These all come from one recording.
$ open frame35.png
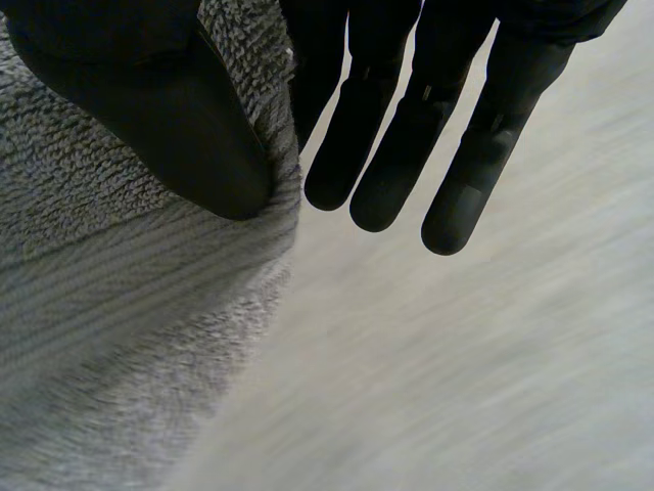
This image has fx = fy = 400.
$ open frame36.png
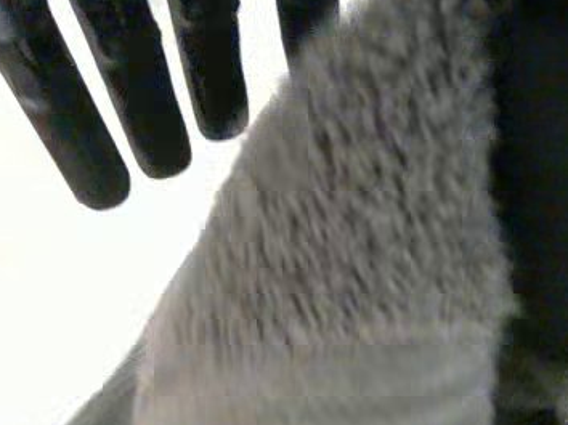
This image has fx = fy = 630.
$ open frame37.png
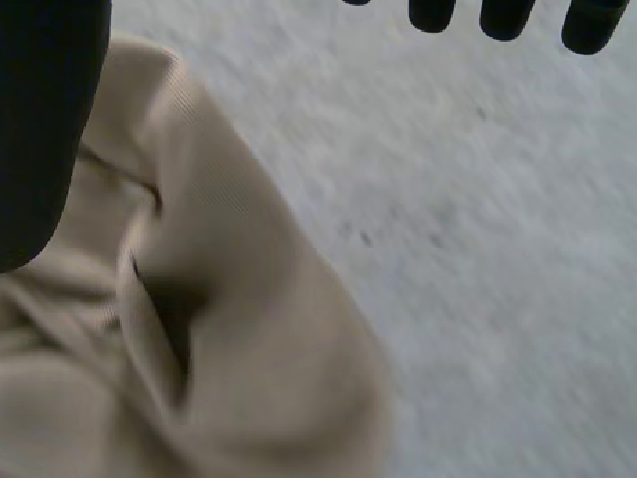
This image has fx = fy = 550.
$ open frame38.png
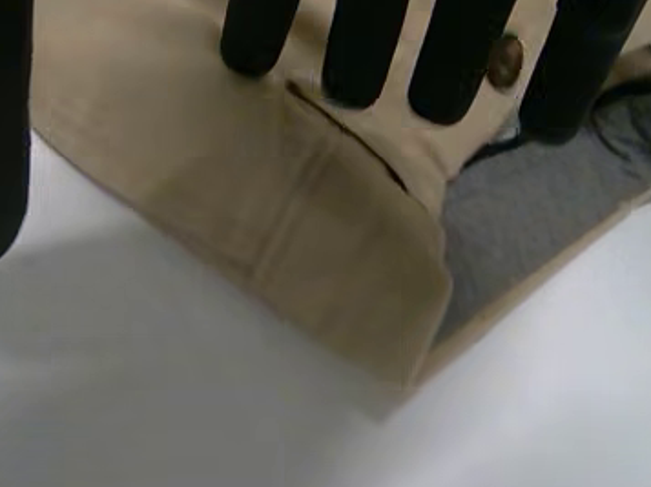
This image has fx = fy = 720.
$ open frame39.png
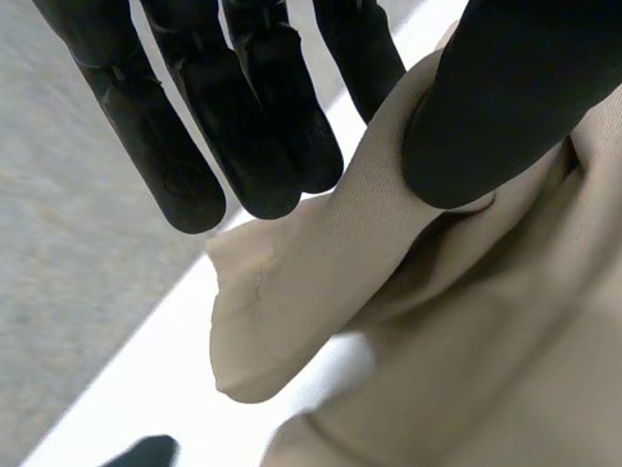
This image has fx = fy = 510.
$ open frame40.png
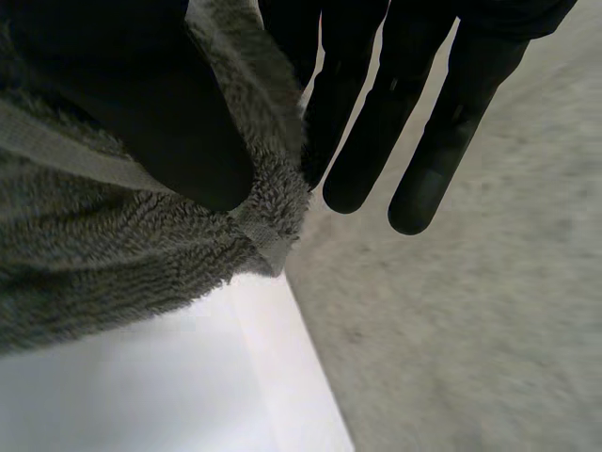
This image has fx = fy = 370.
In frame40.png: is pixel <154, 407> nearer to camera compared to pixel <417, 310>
Yes.

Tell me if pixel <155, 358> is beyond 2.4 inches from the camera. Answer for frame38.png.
Yes.

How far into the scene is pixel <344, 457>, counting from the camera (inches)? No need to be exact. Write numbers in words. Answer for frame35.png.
Seventeen inches.

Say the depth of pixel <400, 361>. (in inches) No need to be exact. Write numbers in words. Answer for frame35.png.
Seventeen inches.

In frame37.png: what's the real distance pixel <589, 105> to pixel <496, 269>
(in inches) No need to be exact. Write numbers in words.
Eight inches.

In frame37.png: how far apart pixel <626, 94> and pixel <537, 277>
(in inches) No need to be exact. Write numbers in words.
Eight inches.

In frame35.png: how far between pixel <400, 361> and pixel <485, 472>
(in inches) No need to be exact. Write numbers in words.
Six inches.

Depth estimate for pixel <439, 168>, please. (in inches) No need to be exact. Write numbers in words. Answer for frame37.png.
Twenty-three inches.

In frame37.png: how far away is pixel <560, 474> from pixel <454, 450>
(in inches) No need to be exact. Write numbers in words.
Five inches.

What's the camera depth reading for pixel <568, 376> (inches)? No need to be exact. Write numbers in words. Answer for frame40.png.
Eighteen inches.

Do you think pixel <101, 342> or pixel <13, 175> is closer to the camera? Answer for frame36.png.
Pixel <101, 342>.

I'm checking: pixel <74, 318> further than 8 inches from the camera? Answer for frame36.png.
Yes.

